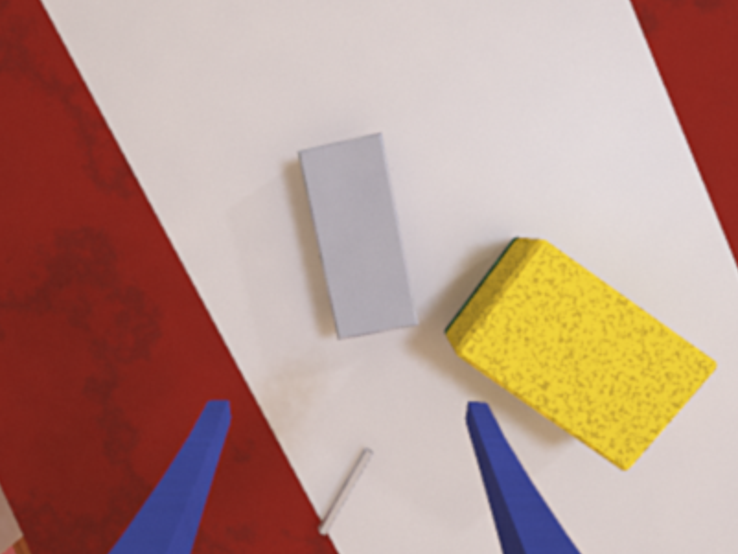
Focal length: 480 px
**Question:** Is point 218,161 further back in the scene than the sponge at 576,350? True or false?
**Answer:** true

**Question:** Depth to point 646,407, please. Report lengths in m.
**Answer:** about 0.193 m

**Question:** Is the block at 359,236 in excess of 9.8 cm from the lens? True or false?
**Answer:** true

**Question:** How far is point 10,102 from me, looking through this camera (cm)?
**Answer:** about 22.6 cm

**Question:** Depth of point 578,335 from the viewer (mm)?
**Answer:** about 190 mm

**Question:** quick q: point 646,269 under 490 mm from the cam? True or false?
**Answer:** true

